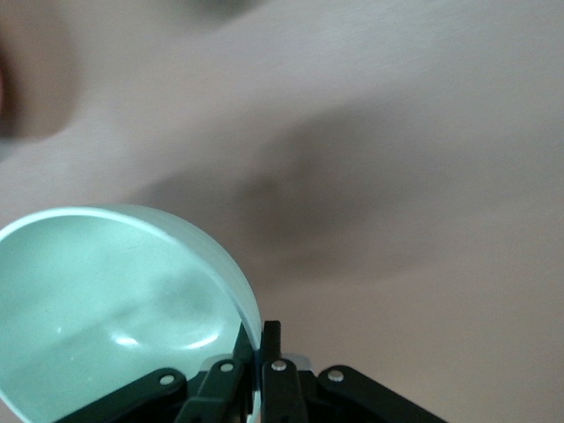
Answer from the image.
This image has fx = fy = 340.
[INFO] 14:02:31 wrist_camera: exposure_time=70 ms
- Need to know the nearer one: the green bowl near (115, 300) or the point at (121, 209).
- the point at (121, 209)
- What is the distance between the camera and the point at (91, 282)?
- 7.3 inches
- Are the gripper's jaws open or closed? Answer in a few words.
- Closed, or nearly so
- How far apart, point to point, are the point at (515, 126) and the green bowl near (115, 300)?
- 10.8 inches
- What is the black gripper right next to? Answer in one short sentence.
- The black gripper is right next to the rim of a pale green bowl.
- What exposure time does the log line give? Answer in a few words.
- 70 ms
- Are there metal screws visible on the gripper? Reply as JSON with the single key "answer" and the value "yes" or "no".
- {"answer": "yes"}
